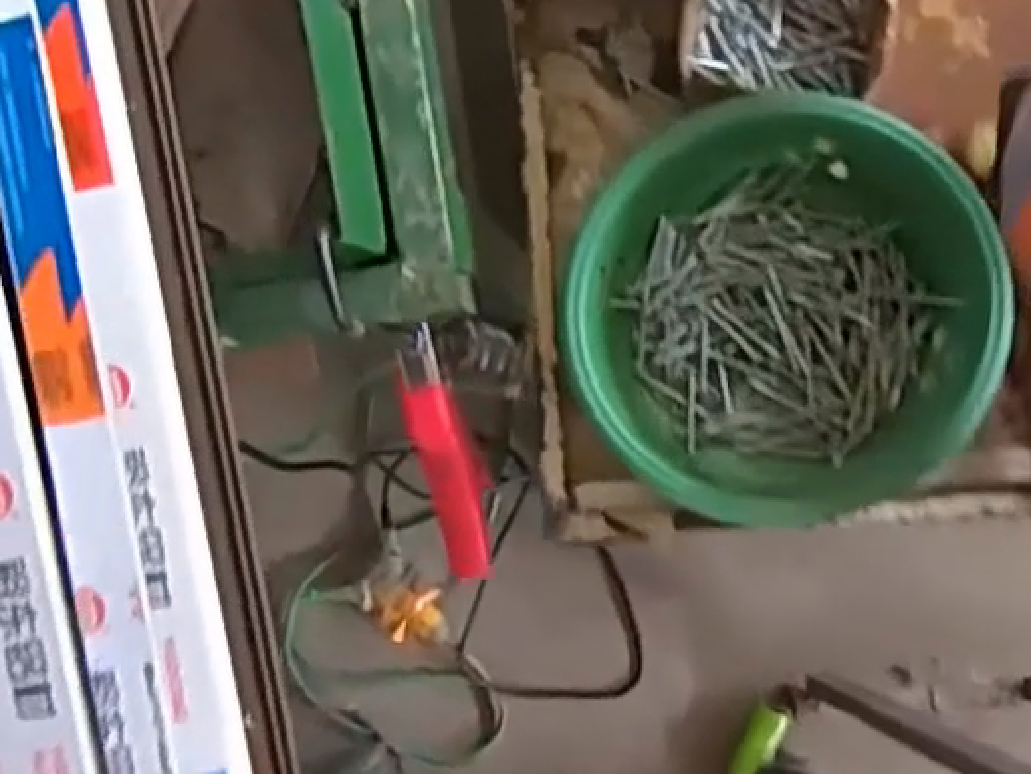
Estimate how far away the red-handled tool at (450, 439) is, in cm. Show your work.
Edges: (410, 337), (486, 580)
Physical size across the view ≈ 15.1 cm
Size in the image = √((486 - 410)² + (580 - 337)²) = 255 px
Focal length ≈ 1140 px
Depth = focal length · physical size / size in the image = 1140 · 15.1 / 255 = 67.5 cm
